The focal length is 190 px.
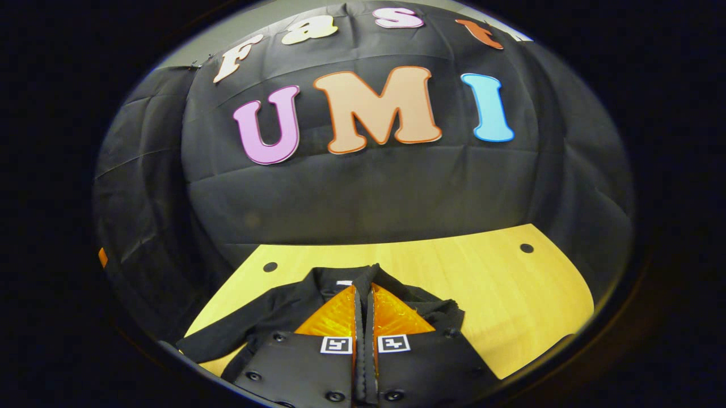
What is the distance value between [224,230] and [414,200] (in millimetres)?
862

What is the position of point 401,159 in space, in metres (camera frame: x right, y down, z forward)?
(0.131, -0.221, 0.541)

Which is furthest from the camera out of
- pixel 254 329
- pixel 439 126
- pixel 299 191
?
pixel 299 191

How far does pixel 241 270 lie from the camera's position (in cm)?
54.6

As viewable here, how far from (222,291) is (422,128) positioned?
83.8cm

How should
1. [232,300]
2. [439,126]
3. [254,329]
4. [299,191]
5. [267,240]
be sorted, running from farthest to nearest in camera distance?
[267,240] > [299,191] > [439,126] > [232,300] > [254,329]

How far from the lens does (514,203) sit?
540 millimetres

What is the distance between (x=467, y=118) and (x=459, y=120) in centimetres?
3.5

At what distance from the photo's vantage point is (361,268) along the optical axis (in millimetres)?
501

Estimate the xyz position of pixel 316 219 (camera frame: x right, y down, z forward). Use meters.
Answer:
(-0.157, -0.012, 0.675)

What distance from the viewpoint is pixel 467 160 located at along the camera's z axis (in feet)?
1.667

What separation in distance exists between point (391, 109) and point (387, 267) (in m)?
0.535

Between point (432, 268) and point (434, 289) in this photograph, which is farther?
point (432, 268)

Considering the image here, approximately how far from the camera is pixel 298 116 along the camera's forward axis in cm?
48.7

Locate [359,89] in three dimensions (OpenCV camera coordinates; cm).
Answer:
(0.1, -45.5, 43.2)

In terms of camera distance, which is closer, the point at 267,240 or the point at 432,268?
the point at 432,268

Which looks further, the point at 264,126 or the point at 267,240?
the point at 267,240

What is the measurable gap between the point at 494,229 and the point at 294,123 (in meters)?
0.859

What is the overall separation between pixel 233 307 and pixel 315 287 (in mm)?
250

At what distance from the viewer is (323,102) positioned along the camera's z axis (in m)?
0.460

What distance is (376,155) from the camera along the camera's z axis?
0.542 meters

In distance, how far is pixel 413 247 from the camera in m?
0.584

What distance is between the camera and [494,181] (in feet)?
1.704
